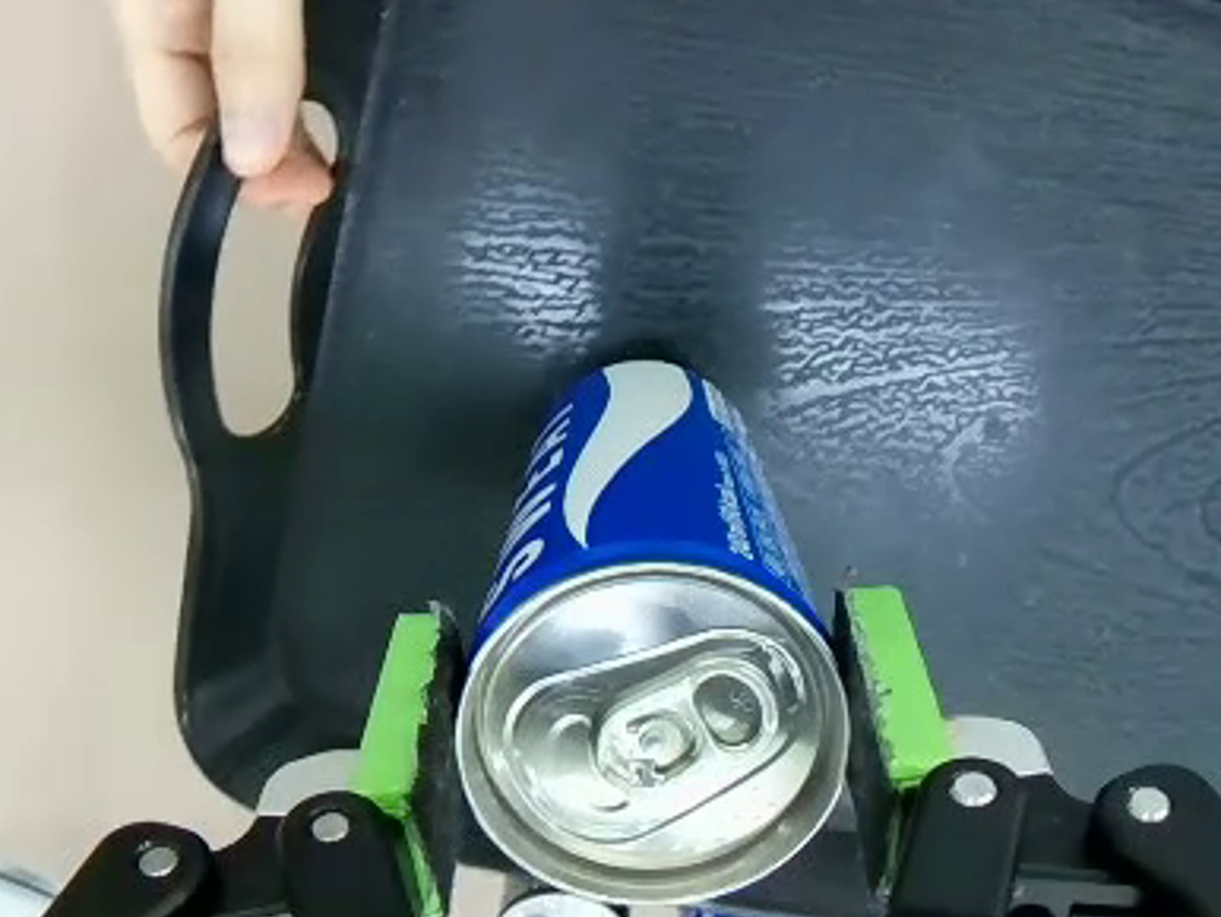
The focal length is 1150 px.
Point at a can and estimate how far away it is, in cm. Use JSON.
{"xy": [650, 719], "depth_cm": 13.2}
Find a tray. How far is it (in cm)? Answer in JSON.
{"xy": [1115, 245], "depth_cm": 28.0}
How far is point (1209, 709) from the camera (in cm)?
29.7
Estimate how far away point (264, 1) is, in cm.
23.1
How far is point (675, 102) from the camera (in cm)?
28.5
